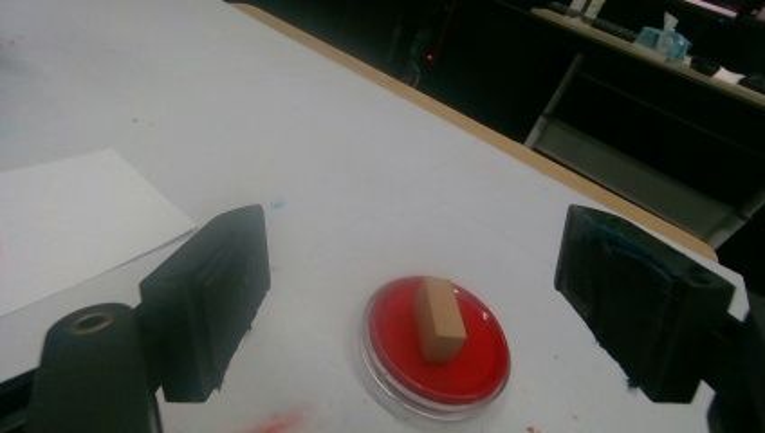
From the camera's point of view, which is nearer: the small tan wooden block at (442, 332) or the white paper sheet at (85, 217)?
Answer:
small tan wooden block
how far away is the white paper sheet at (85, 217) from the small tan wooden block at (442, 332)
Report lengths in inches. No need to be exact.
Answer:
8
